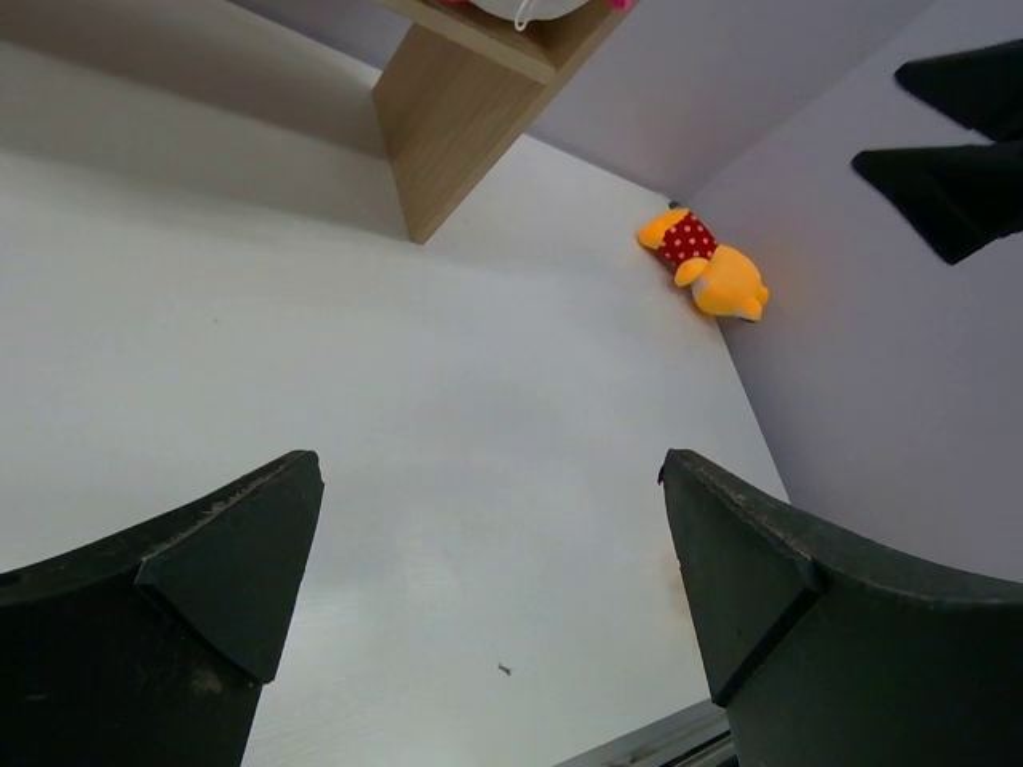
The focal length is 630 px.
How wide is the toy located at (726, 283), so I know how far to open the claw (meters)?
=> roughly 0.080 meters
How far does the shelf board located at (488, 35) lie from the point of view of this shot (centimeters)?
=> roughly 40.5 centimeters
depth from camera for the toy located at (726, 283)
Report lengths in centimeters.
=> roughly 85.8 centimeters
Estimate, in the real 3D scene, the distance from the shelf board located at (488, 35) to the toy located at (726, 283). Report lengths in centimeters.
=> roughly 55.3 centimeters
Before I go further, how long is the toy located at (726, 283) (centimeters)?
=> roughly 20.1 centimeters
